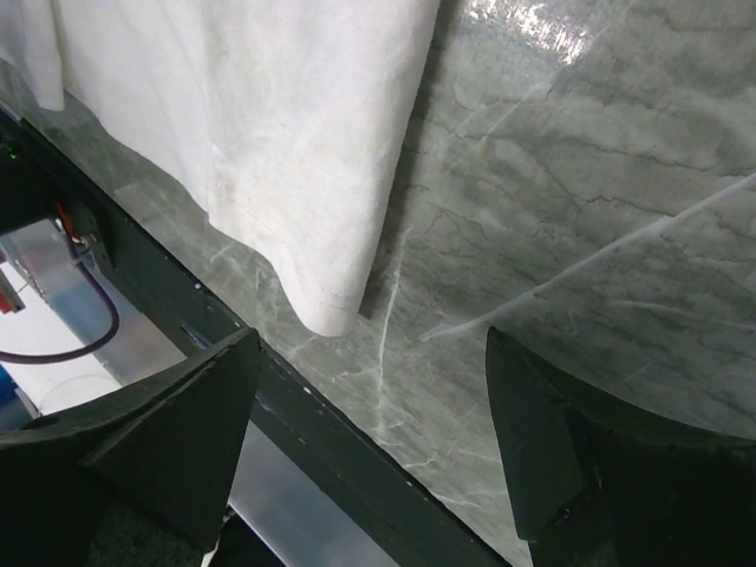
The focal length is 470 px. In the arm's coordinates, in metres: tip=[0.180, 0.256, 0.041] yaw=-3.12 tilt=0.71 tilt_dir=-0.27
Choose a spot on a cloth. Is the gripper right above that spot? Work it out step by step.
Cloth: at (272, 105)
Where the gripper would land: (424, 294)
Error right in the picture ≈ -0.065 m
Error up in the picture ≈ 0.053 m
Picture right, in the arm's axes = (cos(yaw), sin(yaw)) = (cos(-3.12), sin(-3.12)) = (-1.000, -0.022)
Picture up, in the arm's axes = (-sin(yaw), cos(yaw)) = (0.022, -1.000)
Move = error right × picture right + error up × picture up = -0.065 × (-1.000, -0.022) + 0.053 × (0.022, -1.000) = (0.066, -0.052) m
Goal = tip + move = (0.180, 0.256) + (0.066, -0.052) = (0.246, 0.204) m
Distance to move = √(0.066² + (-0.052)²) = 0.084 m
Lined up (within 0.02 m)? 0.084 ≥ 0.02, so no
